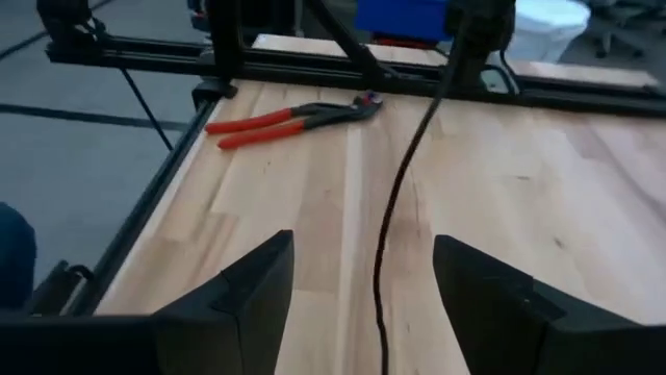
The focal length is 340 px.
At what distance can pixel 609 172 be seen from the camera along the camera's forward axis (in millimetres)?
420

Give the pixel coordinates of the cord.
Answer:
[401,178]

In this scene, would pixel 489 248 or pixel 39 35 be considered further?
pixel 39 35

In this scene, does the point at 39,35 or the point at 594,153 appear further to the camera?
the point at 39,35

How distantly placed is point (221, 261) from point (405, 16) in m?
1.79

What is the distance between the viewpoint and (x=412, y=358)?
0.803 feet

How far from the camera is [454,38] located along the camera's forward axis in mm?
477

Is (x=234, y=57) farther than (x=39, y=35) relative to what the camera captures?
No

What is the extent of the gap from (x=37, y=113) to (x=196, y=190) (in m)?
1.89

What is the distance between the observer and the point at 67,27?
0.48m

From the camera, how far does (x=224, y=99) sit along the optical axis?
475 mm

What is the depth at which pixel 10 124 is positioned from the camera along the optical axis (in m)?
1.57

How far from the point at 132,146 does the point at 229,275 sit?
1713mm

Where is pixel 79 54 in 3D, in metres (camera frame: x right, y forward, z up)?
(-0.385, 0.504, 0.203)

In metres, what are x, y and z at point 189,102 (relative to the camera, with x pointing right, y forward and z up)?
(-0.769, 1.781, 0.459)

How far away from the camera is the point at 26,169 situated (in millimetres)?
1372

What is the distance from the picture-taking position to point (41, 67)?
6.380 feet

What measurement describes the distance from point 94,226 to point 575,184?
141.3 centimetres
